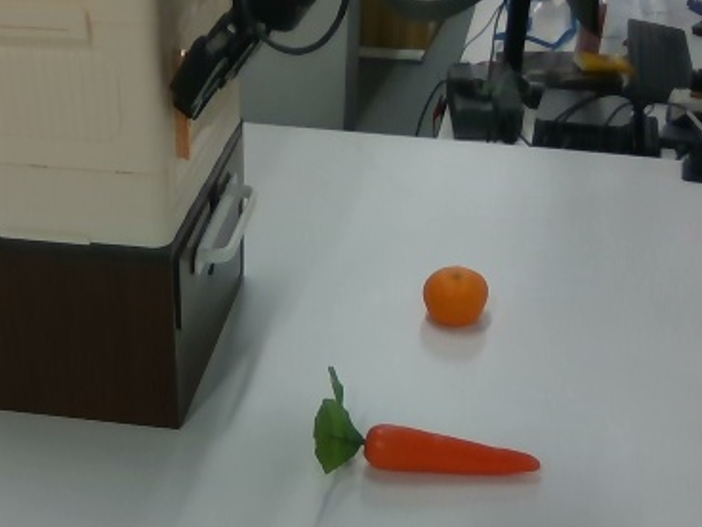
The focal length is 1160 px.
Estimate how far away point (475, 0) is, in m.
0.838
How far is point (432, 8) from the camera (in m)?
0.844
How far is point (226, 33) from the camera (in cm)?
98.9
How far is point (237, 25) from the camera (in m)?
0.986
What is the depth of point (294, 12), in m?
0.978
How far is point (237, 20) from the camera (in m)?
0.983
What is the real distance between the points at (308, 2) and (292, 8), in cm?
1.5
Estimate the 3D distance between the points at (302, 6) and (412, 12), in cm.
14.9
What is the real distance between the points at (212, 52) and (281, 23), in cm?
6.3
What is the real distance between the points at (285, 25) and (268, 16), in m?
0.020
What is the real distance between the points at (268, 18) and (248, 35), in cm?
3.5
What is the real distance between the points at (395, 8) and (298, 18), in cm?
14.4
